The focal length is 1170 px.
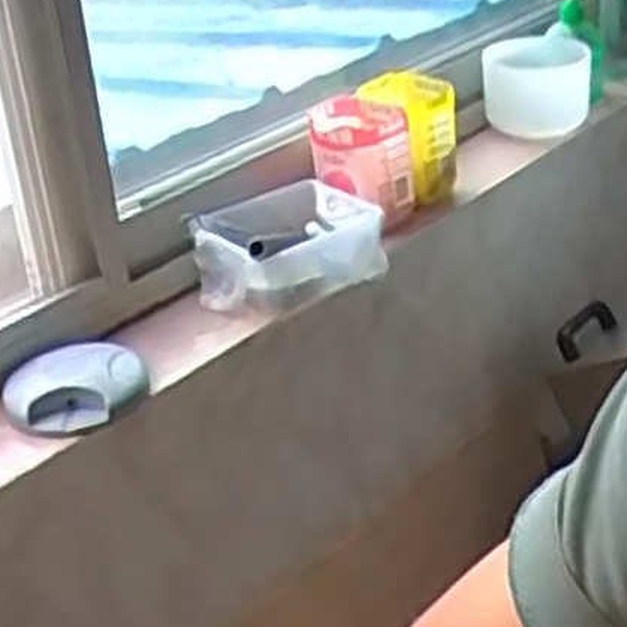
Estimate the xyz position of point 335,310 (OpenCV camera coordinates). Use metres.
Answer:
(0.023, -0.003, 1.153)

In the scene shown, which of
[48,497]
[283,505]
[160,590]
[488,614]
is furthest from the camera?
[283,505]

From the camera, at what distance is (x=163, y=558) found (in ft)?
3.549

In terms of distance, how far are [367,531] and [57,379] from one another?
0.466 metres

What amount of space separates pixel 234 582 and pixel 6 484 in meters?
0.315

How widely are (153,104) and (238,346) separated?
56.8cm

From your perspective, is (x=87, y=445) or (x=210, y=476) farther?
(x=210, y=476)

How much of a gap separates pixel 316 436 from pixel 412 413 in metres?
0.157

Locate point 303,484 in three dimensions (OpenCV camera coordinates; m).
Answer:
(-0.010, 0.175, 1.214)

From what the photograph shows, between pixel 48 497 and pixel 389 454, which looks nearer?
pixel 48 497

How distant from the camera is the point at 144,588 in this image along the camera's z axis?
42.21 inches

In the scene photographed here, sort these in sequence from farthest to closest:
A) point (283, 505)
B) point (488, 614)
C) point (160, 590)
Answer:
point (283, 505) > point (160, 590) > point (488, 614)

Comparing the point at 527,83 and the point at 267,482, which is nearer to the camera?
the point at 267,482

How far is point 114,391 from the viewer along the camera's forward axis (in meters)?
0.982

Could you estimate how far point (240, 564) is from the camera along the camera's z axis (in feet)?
3.834

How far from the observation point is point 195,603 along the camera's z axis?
112.8cm

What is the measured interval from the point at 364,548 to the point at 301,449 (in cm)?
20.2

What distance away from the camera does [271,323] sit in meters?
1.086

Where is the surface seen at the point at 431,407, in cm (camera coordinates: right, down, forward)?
(13.5, 10.7, 133.5)

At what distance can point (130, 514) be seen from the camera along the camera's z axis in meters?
1.028

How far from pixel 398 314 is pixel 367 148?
0.178 metres

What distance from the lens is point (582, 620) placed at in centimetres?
36.2

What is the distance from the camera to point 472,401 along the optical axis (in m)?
1.379
